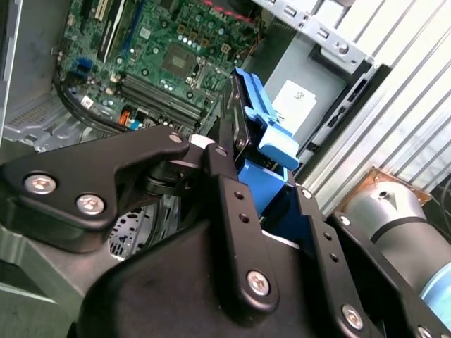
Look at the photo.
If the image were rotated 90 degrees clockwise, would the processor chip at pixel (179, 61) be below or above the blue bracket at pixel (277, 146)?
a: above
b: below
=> a: above
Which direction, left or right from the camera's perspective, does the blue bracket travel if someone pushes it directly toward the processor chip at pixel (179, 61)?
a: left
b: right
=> a: left
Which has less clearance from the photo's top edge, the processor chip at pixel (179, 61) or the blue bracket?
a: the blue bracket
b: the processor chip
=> b: the processor chip
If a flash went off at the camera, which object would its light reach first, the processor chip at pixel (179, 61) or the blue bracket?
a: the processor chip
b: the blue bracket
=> b: the blue bracket
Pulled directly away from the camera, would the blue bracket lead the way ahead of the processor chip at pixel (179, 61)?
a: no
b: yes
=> a: no
